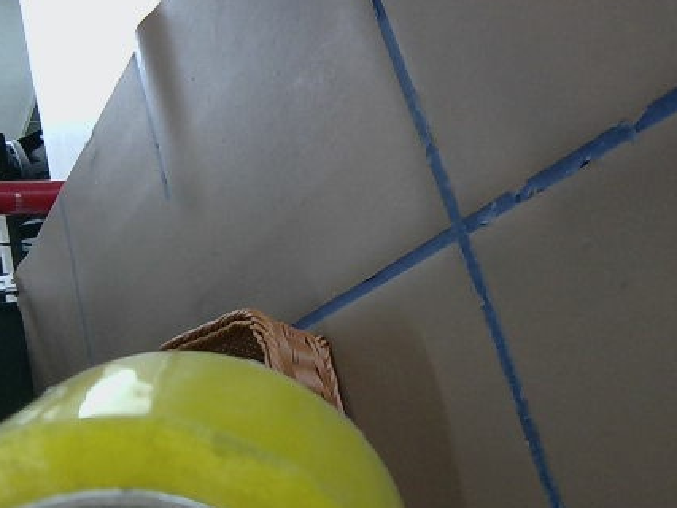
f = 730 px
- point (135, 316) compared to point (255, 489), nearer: Point (255, 489)
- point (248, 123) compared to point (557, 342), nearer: Point (557, 342)
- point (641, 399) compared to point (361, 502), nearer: Point (361, 502)
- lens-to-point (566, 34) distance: 38 centimeters
